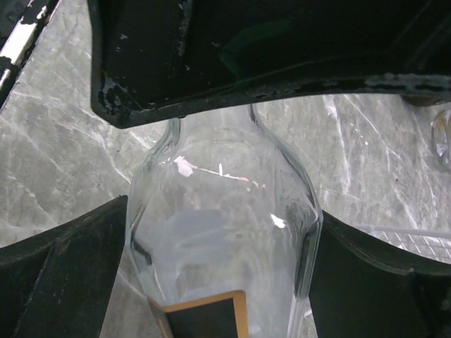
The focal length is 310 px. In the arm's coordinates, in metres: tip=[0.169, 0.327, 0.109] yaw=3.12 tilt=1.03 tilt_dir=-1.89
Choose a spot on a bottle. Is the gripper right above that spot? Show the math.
Bottle: pixel (225, 215)
Where the gripper would land: (158, 201)
Gap right in the image ≈ -0.018 m (as if seen from straight overhead; perspective puts the point's pixel right of the landing spot)
Gap up in the image ≈ -0.001 m
Image right, in the arm's axes = (cos(yaw), sin(yaw)) = (cos(3.12), sin(3.12)) = (-1.000, 0.022)
Image up, in the arm's axes = (-sin(yaw), cos(yaw)) = (-0.022, -1.000)
Move = gap right * image right + gap up * image up = -0.018 * (-1.000, 0.022) + (-0.001) * (-0.022, -1.000) = (0.018, 0.001) m
Target = tip + move = (0.169, 0.327) + (0.018, 0.001) = (0.187, 0.328) m
Distance to move = sqrt(0.018^2 + 0.001^2) = 0.018 m
Lined up (within 0.02 m)? 0.018 < 0.02, so yes
